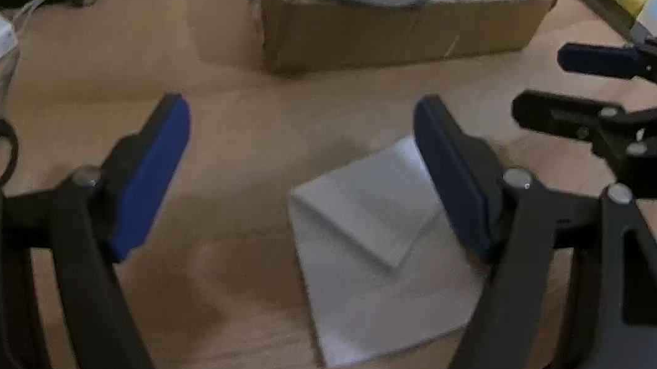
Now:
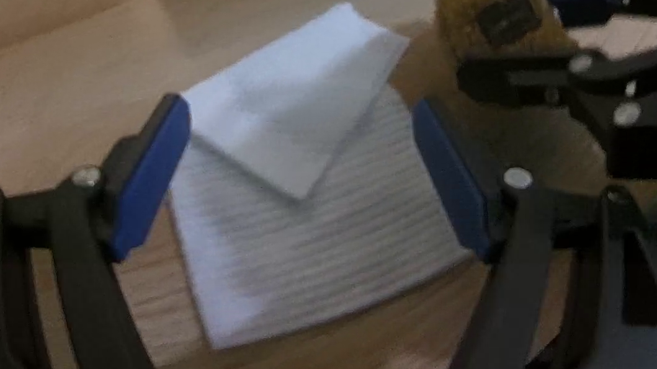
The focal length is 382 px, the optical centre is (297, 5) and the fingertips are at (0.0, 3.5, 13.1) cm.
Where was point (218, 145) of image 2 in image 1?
[336, 224]
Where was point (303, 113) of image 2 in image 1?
[395, 207]
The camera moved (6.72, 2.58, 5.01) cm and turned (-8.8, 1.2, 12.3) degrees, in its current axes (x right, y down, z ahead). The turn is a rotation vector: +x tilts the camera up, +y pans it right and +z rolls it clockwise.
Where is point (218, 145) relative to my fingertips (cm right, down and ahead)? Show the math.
In image 1: (336, 224)
Lens distortion: too large to triangulate
Depth ~ 13.5 cm
Right of the camera ~ -3.0 cm
Down from the camera ~ 5.3 cm
From the fingertips = (right, down, depth) - fingertips = (-3.0, 5.3, 13.5) - (0.0, 3.5, 13.1) = (-3.0, 1.8, 0.4) cm
Between the fingers? no
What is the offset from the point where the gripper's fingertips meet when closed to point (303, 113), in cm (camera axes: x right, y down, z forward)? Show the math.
In image 1: (395, 207)
Lens distortion: too large to triangulate
Depth ~ 14.8 cm
Right of the camera = (x - centre x) * depth / focal length = (303 - 297) * 14.8 / 382 = 0.2 cm
Down from the camera = (y - centre y) * depth / focal length = (113 - 5) * 14.8 / 382 = 4.2 cm
From the fingertips = (right, down, depth) - fingertips = (0.2, 4.2, 14.8) - (0.0, 3.5, 13.1) = (0.2, 0.7, 1.7) cm
Between the fingers? maybe
